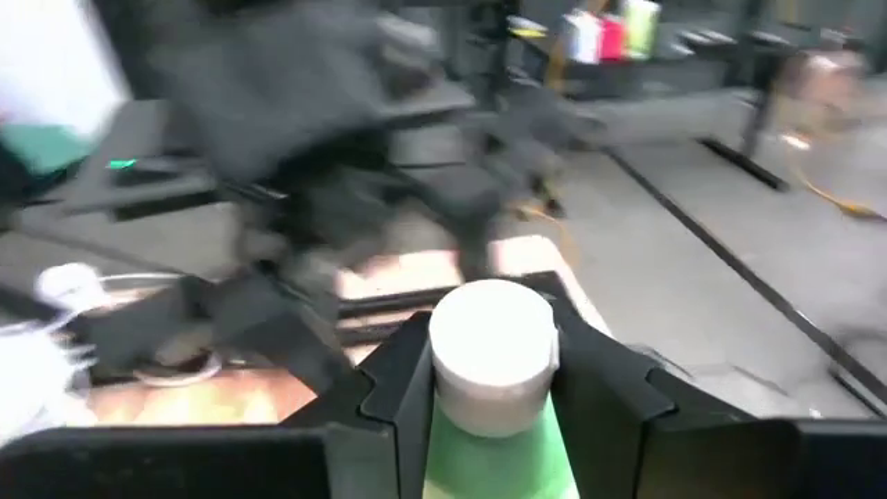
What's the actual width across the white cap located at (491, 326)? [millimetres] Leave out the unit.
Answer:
24
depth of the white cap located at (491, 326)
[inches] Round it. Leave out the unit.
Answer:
4
